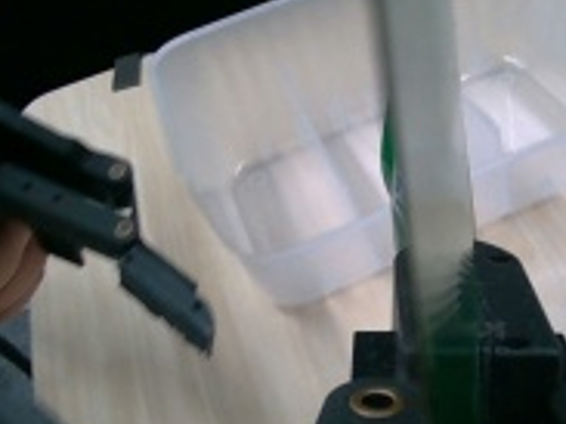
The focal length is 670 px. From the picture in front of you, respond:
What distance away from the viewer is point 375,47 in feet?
1.348

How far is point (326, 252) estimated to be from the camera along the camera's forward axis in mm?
314

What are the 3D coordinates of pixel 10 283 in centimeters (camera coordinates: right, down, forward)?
(-10.2, 2.7, 27.1)

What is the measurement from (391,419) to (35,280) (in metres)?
0.236

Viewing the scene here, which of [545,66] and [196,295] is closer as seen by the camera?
[196,295]

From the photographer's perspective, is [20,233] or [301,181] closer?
[20,233]

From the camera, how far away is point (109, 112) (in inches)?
20.64

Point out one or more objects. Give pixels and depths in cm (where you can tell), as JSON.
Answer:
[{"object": "tub", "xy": [323, 106], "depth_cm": 42.4}, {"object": "bag", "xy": [428, 150]}]

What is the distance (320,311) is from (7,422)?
174mm

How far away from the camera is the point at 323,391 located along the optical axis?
1.013 feet

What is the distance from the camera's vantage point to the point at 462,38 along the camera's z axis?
1.381 ft

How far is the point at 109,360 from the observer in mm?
358

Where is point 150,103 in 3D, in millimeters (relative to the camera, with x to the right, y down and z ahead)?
(-96, -79, 520)

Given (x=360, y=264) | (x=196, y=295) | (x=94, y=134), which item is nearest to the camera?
(x=196, y=295)

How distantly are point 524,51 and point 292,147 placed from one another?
162mm

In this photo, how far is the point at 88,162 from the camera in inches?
9.34

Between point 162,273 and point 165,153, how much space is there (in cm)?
26.0

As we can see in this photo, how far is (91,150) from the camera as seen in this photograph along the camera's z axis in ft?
0.791
